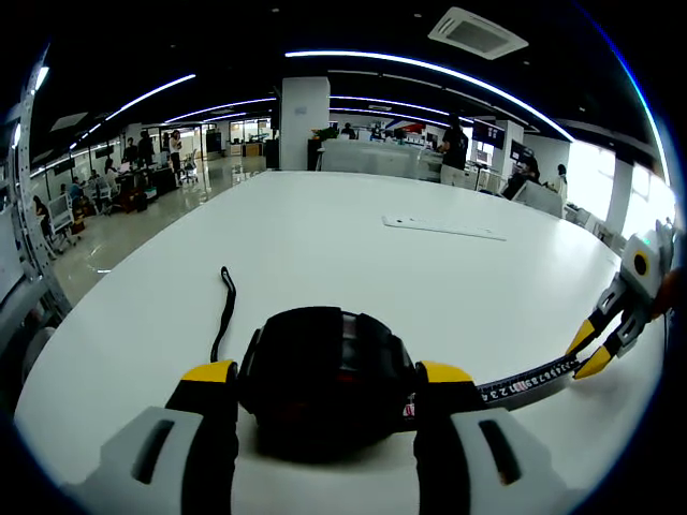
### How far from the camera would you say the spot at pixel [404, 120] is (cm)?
approximately 504.7 cm

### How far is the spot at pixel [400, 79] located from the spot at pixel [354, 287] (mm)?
approximately 5721 mm

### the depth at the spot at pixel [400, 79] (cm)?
approximately 384.8 cm

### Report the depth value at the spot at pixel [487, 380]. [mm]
approximately 139 mm

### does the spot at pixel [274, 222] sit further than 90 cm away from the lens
no

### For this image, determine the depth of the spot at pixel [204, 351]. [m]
approximately 0.157 m

